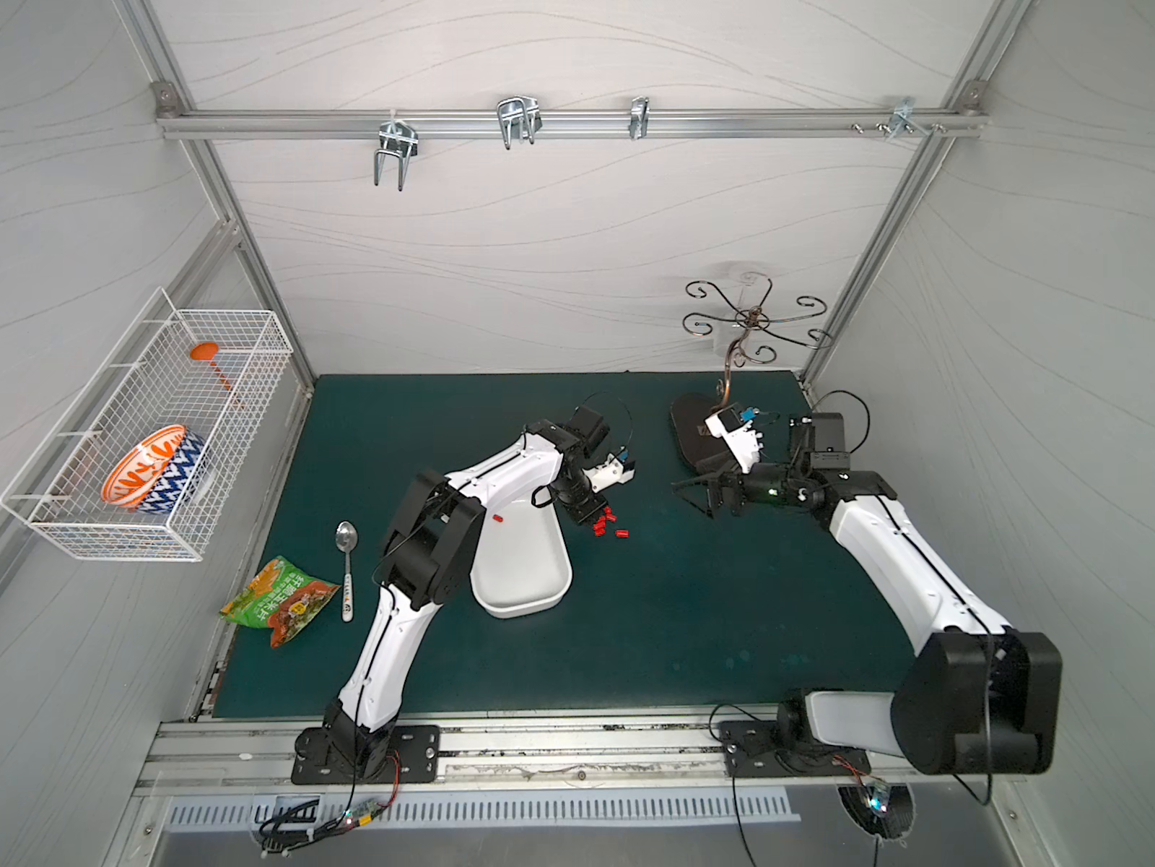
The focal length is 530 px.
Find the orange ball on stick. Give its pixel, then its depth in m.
(204, 352), 0.800 m
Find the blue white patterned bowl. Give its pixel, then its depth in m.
(178, 484), 0.596 m
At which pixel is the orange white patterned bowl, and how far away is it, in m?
(154, 478), 0.584 m
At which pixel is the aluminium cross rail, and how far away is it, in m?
(172, 122), 0.779 m
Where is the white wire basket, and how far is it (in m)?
(146, 464), 0.660 m
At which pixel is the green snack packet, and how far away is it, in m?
(282, 599), 0.858 m
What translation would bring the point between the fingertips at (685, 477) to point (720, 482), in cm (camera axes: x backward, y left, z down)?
9.8, -2.0, -0.4
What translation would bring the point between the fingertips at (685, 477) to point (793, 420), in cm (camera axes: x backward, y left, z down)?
12.4, -10.8, -8.8
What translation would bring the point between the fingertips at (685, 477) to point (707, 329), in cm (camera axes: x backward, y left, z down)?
-2.6, -4.2, -23.6
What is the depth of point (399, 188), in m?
0.76
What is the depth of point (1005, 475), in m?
0.76
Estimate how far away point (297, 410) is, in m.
1.23
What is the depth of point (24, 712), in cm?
58.8
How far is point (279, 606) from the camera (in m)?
0.84
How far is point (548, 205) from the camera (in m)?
0.95
